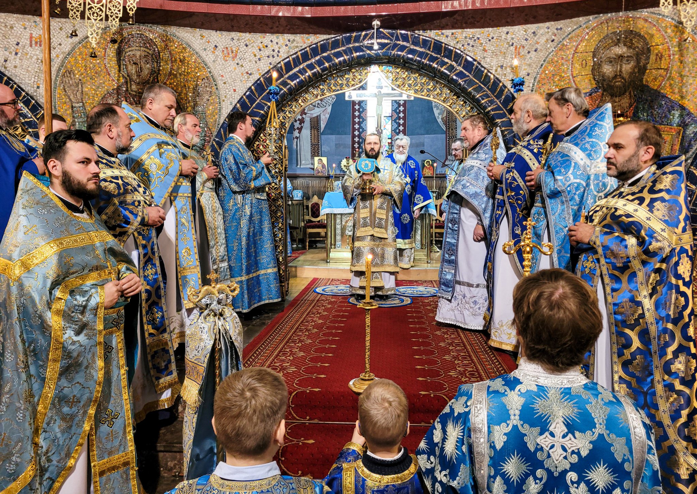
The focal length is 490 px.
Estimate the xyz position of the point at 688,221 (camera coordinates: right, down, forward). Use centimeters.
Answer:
(183, -14, 262)

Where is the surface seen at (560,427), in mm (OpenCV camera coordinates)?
(619, 528, 1424)

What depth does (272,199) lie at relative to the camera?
269 inches

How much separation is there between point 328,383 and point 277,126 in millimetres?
4384

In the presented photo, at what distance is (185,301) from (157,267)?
0.82m

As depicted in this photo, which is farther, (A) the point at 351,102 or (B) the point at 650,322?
(A) the point at 351,102

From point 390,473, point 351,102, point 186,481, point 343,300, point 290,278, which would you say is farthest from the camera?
point 351,102

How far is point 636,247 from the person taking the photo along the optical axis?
2.65 m

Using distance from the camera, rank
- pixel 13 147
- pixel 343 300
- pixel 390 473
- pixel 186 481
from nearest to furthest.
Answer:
pixel 186 481 → pixel 390 473 → pixel 13 147 → pixel 343 300

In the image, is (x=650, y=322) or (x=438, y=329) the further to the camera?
(x=438, y=329)

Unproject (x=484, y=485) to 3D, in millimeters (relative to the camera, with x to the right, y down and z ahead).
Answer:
(416, 729, 1489)

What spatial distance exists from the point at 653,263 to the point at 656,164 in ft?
1.95

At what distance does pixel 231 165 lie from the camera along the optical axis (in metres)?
5.57

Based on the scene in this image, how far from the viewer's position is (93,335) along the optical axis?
7.82 ft

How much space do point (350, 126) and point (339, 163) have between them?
1154mm

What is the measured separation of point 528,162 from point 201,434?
3.22 meters

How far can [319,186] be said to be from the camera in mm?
13297

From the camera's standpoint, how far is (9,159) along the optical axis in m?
2.94

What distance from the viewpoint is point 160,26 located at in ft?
22.3

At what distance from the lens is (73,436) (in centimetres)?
230

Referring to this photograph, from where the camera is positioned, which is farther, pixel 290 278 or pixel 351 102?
pixel 351 102

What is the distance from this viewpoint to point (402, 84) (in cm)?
701

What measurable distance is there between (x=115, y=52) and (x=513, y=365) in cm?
640
